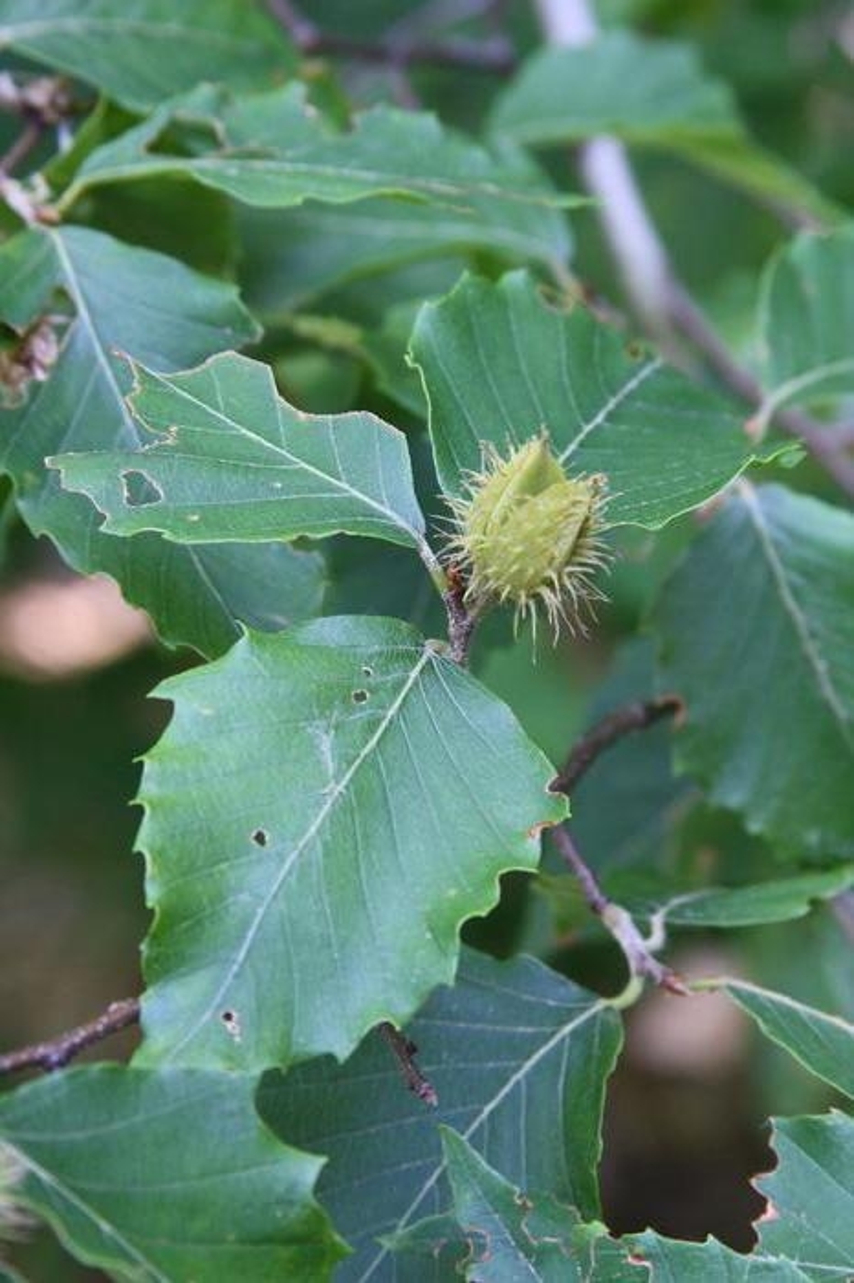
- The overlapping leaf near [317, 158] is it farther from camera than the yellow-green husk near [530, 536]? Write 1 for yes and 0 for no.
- 1
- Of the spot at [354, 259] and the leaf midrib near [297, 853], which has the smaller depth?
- the leaf midrib near [297, 853]
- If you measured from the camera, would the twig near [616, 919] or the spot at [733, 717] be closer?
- the twig near [616, 919]
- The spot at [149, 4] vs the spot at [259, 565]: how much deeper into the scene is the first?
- around 4.0 in
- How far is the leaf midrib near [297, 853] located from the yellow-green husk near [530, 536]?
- around 2.0 in
